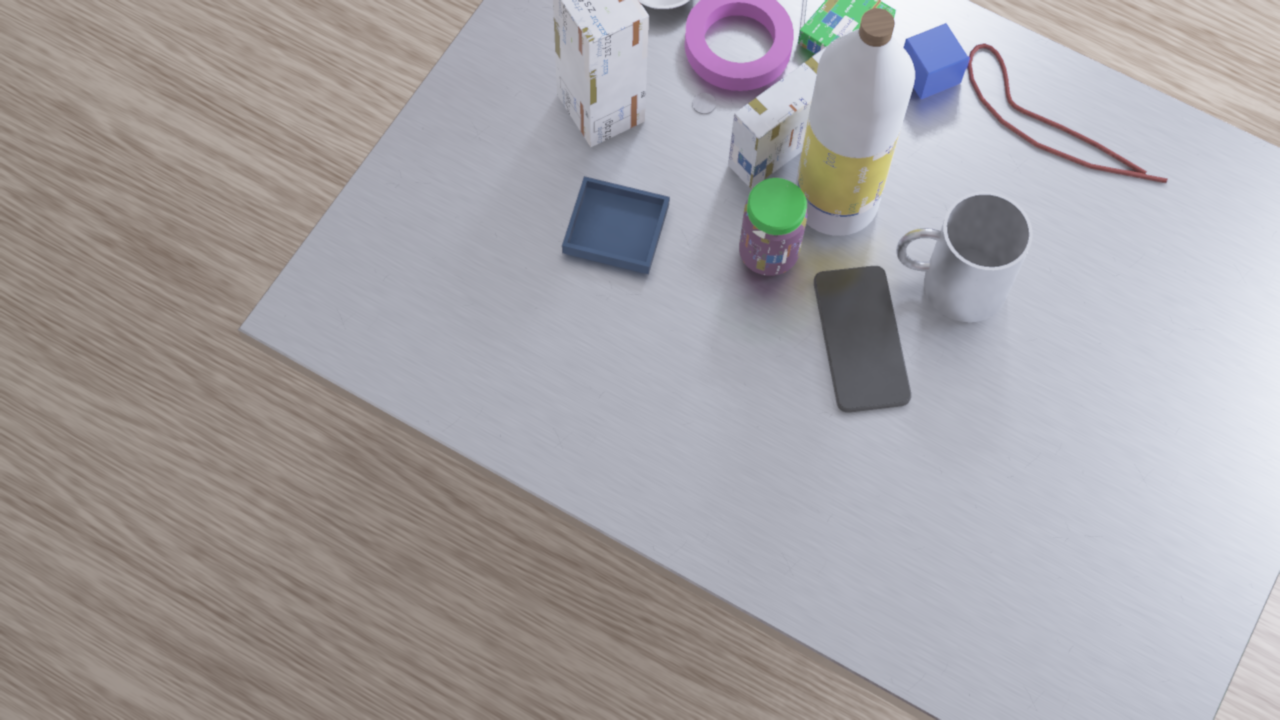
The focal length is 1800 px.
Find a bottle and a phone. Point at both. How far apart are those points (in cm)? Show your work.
Bottle: pixel (854, 125), depth ≈ 163.6 cm
Phone: pixel (862, 339), depth ≈ 177.1 cm
Offset in the image plane ≈ 19.5 cm
Depth offset = 177.1 - 163.6 = 13.5 cm
Distance = √(offset in the image plane² + depth offset²) = √(19.5² + 13.5²) = 23.7 cm
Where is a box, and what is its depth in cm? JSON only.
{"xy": [601, 64], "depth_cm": 173.5}
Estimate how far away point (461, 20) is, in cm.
266.3
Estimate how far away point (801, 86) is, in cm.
178.1
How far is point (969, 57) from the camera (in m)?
1.912
